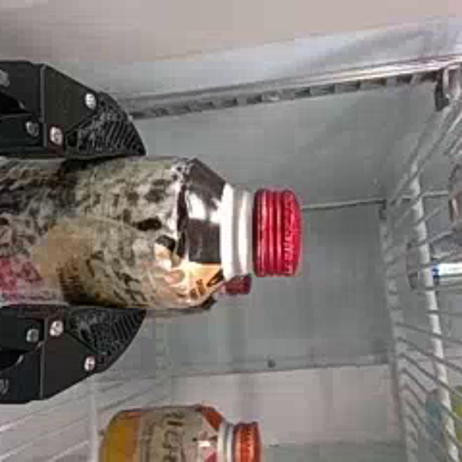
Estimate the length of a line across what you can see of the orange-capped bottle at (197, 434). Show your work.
True size ~ 12.9 cm
Edges: (104, 434), (258, 434)
Size in pixels = 258 - 104 = 154 px
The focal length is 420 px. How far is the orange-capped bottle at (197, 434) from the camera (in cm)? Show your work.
Depth = focal length * true size / size in pixels = 420 * 12.9 / 154 = 35.2 cm
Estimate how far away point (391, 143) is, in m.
0.33
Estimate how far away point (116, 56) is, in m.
0.20
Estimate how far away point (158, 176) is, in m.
0.15
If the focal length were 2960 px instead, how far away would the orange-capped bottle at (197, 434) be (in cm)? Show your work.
Depth = focal length * true size / size in pixels = 2960 * 12.9 / 154 = 247.9 cm
